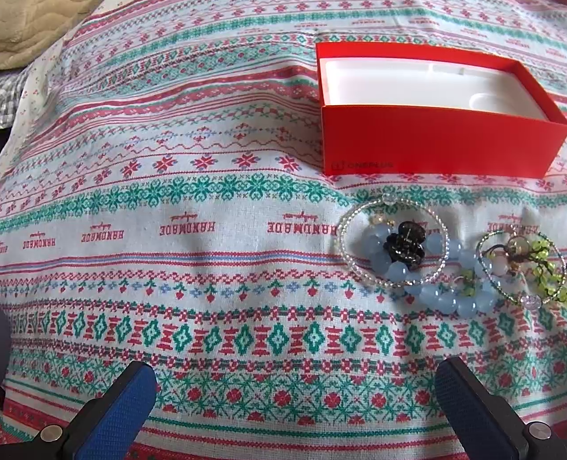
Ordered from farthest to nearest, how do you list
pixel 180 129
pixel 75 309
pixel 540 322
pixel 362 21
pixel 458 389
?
pixel 362 21 > pixel 180 129 > pixel 75 309 > pixel 540 322 > pixel 458 389

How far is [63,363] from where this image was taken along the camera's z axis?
15.6 cm

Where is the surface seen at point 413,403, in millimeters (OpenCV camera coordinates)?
(59, 78, 123)

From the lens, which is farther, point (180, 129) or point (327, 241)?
point (180, 129)

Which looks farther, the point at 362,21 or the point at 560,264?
the point at 362,21

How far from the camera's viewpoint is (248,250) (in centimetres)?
18.4

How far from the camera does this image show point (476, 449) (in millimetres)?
64

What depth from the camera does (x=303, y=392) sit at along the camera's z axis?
0.432 ft

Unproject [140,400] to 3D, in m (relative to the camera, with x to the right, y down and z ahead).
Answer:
(-0.047, 0.054, 0.088)

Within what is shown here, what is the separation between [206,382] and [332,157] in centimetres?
15.1

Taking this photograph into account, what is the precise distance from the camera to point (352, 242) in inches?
7.23

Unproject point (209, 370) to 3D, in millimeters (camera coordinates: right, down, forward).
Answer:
(-37, 68, 146)

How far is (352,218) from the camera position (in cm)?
19.1

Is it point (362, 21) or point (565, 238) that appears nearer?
point (565, 238)

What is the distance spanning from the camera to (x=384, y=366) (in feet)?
0.45

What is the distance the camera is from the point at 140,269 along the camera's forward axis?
0.608 feet

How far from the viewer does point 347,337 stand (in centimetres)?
14.8

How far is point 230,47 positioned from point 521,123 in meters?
0.31

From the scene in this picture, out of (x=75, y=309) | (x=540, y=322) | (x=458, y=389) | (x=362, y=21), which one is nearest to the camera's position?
(x=458, y=389)

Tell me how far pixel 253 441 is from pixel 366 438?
5.0cm

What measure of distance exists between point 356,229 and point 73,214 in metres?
0.21

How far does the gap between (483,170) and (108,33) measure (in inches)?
22.02

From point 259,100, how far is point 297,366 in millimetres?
203
